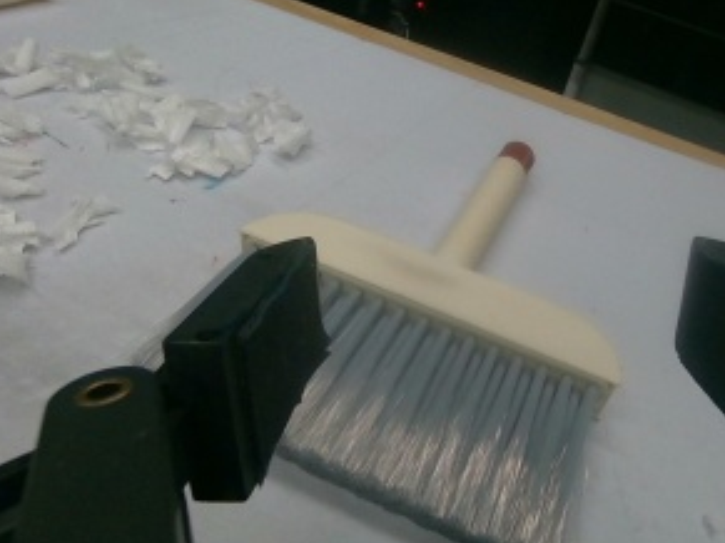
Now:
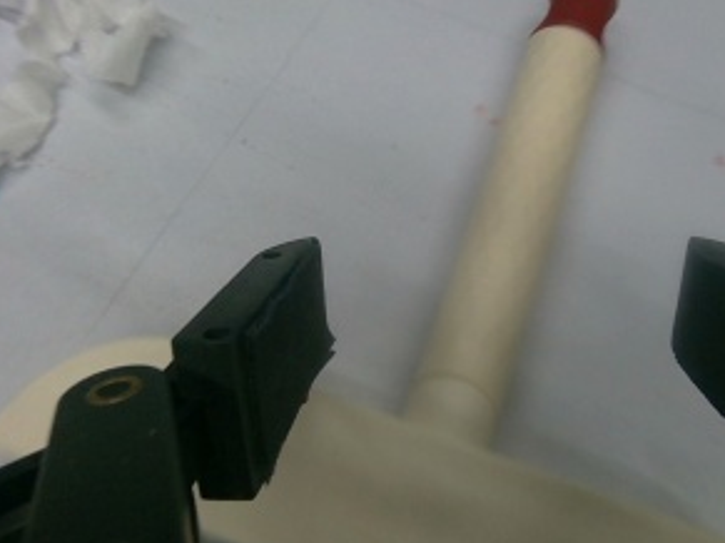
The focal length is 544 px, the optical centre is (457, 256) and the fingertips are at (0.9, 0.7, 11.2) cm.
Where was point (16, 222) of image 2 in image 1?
[232, 194]
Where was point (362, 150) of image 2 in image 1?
[403, 196]
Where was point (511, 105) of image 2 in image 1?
[479, 186]
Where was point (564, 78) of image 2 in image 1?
[507, 177]
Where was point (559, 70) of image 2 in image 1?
[505, 174]
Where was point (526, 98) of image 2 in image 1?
[488, 182]
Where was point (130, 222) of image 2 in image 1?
[286, 203]
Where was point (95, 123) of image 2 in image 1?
[272, 168]
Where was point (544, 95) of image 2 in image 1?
[496, 181]
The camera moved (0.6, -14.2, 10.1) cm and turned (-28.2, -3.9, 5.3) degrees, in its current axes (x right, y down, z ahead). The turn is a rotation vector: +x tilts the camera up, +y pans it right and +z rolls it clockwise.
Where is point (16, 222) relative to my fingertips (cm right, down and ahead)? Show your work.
In image 1: (232, 194)
Lens distortion: small
Corrected for the turn = (232, 194) rotated by (28.2, 3.9, -5.3) degrees = (217, -88)
Shift in y = -88 - 222 = -310 px
Pixels from centre = -88 - 256 = -344 px
Depth = (focal length × move down - pixels from centre × move ahead) / shift = (544 × (-14.2) - (-344) × 10.1) / (-310) = (-7724.8 - (-3474.4)) / (-310) = -4250.4 / (-310) = 13.7 cm
Right of the camera ≈ -11.3 cm
Down from the camera ≈ -0.8 cm
Offset = (right, down, depth) - fingertips = (-11.3, -0.8, 13.7) - (0.9, 0.7, 11.2) = (-12.2, -1.5, 2.5) cm
If I closed now, would that point be between the fingertips? no
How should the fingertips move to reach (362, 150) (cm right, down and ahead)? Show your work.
In image 1: (403, 196)
Lens distortion: small
Corrected for the turn = (403, 196) rotated by (28.2, 3.9, -5.3) degrees = (413, -111)
Shift in y = -111 - 150 = -261 px
Pixels from centre = -111 - 256 = -367 px
Depth = (focal length × move down - pixels from centre × move ahead) / shift = (544 × (-14.2) - (-367) × 10.1) / (-261) = (-7724.8 - (-3706.7)) / (-261) = -4018.1 / (-261) = 15.4 cm
Right of the camera = (x - centre x) × depth / focal length = (362 - 457) × 15.4 / 544 = -2.7 cm
Down from the camera = (y - centre y) × depth / focal length = (150 - 256) × 15.4 / 544 = -3.0 cm
Offset = (right, down, depth) - fingertips = (-2.7, -3.0, 15.4) - (0.9, 0.7, 11.2) = (-3.6, -3.7, 4.2) cm
If I closed now, would that point be between the fingertips? no
